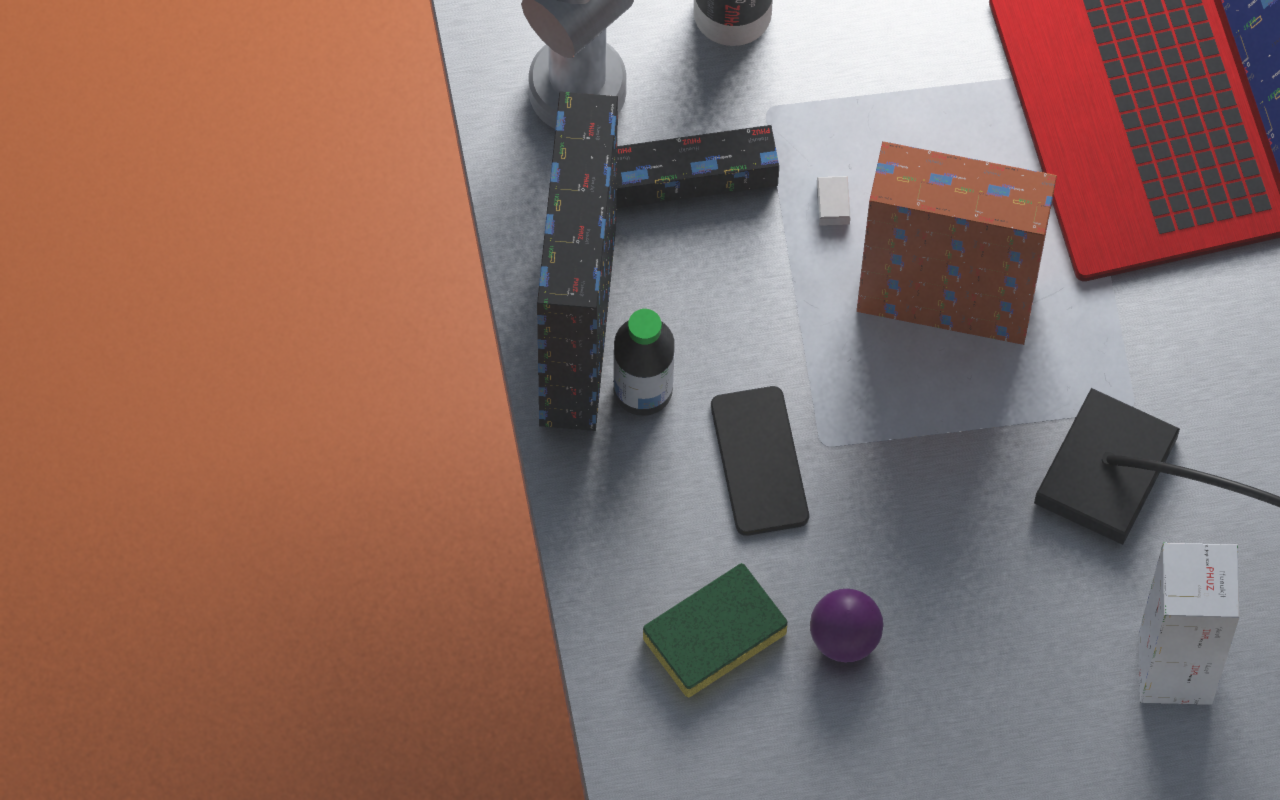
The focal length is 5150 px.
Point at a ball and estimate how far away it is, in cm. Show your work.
Location: (846, 625)
Endpoints: (810, 625), (882, 625)
Size in pixels = 882 - 810 = 72 px
Actual size: about 6.5 cm
Distance from the camera = focal length * actual size / size in pixels = 5150 * 6.5 / 72 = 464.9 cm
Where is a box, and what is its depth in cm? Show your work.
Location: (954, 242)
Endpoints: (866, 226), (1040, 260)
Size in pixels = sqrt((1040 - 866)^2 + (260 - 226)^2) = 177 px
Actual size: about 16.0 cm
Distance from the camera = focal length * actual size / size in pixels = 5150 * 16.0 / 177 = 465.5 cm
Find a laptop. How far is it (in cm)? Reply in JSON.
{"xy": [1151, 123], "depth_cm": 490.0}
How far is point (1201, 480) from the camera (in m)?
4.662
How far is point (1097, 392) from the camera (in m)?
4.769
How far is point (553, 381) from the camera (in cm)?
468.3
